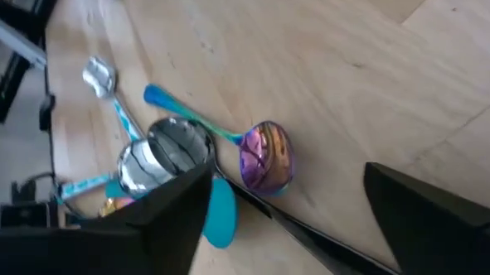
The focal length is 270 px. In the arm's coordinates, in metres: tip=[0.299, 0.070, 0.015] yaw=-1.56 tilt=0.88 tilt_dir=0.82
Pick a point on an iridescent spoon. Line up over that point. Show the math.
Iridescent spoon: at (266, 154)
Going straight down, the gripper lands at: (313, 173)
Offset right in the image ≈ -0.012 m
Offset up in the image ≈ 0.008 m
Image right, in the arm's axes = (cos(yaw), sin(yaw)) = (cos(-1.56), sin(-1.56)) = (0.011, -1.000)
Image up, in the arm's axes = (-sin(yaw), cos(yaw)) = (1.000, 0.011)
Move = offset right × image right + offset up × image up = -0.012 × (0.011, -1.000) + 0.008 × (1.000, 0.011) = (0.008, 0.012) m
Target = tip + move = (0.299, 0.070) + (0.008, 0.012) = (0.307, 0.082) m
Length of the move = √(0.008² + 0.012²) = 0.014 m
Lined up before moving (within 0.02 m)? 0.014 < 0.02, so yes
